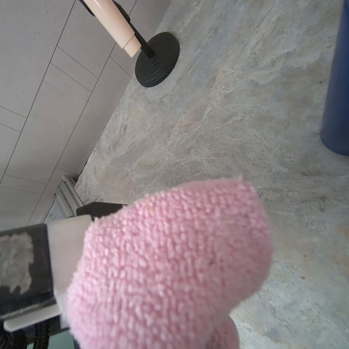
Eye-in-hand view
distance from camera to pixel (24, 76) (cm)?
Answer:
41.5 cm
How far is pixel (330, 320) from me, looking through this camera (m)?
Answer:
0.262 m
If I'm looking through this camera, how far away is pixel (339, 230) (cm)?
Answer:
27.8 cm
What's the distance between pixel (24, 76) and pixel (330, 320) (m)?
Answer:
0.672 m
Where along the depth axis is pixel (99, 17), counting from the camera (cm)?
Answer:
32.0 cm
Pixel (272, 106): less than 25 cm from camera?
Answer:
no
